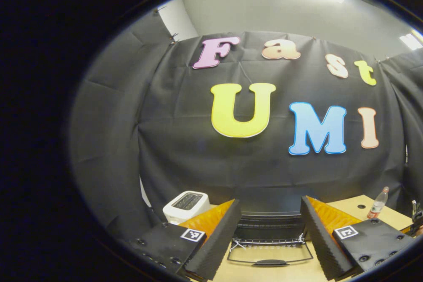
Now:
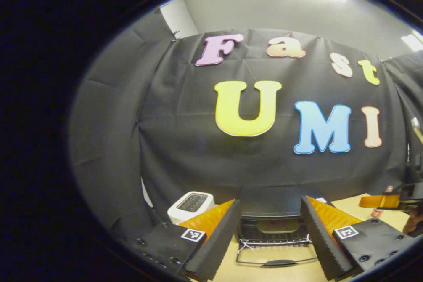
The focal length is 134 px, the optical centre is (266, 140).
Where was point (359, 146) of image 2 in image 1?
[355, 147]
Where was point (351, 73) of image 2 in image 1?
[346, 74]
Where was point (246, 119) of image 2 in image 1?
[241, 121]
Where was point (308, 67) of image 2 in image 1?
[303, 69]
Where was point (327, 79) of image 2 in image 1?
[322, 80]
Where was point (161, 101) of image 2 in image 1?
[160, 103]
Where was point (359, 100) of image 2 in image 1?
[355, 101]
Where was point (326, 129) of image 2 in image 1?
[321, 130]
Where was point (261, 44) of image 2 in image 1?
[257, 47]
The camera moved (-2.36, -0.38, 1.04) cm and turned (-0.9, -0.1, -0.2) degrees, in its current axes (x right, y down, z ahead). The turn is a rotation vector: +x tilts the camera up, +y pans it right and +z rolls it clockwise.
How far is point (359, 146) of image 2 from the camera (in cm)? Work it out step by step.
Same point in image 1: (355, 147)
Lens distortion: too large to triangulate
Estimated depth ≈ 68.2 cm
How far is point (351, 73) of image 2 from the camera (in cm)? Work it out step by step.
Same point in image 1: (346, 74)
Lens distortion: too large to triangulate
Estimated depth ≈ 65.6 cm
